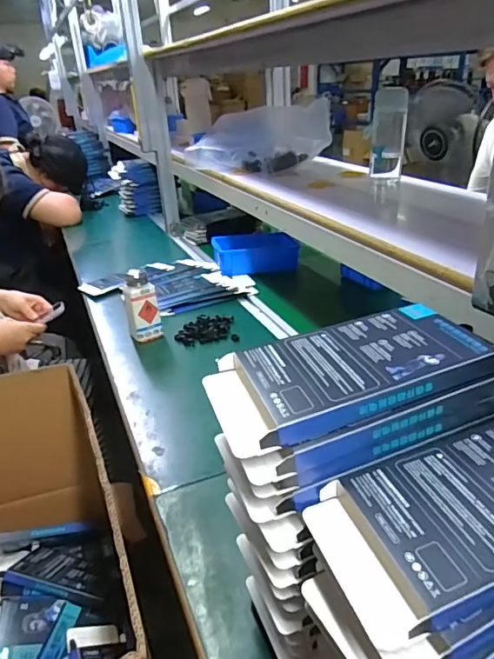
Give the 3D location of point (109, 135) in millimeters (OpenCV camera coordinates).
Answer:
(-642, -906, 2281)

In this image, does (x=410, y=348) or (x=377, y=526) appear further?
(x=410, y=348)

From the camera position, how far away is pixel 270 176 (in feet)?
3.524

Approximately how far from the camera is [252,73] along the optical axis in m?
1.412

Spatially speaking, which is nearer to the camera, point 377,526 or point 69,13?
point 377,526

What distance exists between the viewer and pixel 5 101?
224.0 cm

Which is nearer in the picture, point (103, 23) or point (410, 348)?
point (410, 348)

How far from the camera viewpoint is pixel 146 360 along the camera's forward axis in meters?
0.898

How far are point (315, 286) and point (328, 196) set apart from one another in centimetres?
25.5

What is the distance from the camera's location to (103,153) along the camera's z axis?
2.238 m

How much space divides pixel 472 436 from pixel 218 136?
999 millimetres

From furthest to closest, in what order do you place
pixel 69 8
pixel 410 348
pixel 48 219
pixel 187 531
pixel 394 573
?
pixel 69 8, pixel 48 219, pixel 187 531, pixel 410 348, pixel 394 573

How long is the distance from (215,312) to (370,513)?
0.733 metres

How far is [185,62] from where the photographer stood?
1.318m

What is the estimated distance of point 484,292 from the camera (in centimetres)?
37.9

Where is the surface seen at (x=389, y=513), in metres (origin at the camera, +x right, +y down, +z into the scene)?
(0.086, 0.111, 0.297)

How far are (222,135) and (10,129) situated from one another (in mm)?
1632

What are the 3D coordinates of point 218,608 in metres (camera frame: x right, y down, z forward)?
(-0.025, 0.251, 0.442)

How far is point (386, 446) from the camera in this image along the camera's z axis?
0.335m

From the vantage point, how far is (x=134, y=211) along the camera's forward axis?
5.579ft

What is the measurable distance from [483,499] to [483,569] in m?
0.048

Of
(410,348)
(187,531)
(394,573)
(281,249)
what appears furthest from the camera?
(281,249)

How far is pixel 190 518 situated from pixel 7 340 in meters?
0.667
